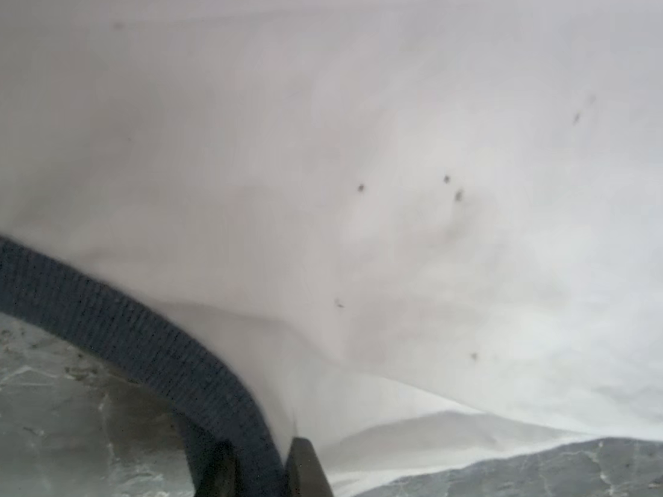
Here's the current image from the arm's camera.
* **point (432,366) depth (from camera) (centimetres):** 11
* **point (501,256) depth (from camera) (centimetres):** 11
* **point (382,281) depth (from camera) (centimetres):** 10
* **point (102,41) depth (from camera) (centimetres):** 8
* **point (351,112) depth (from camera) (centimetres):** 9
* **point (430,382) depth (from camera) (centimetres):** 12
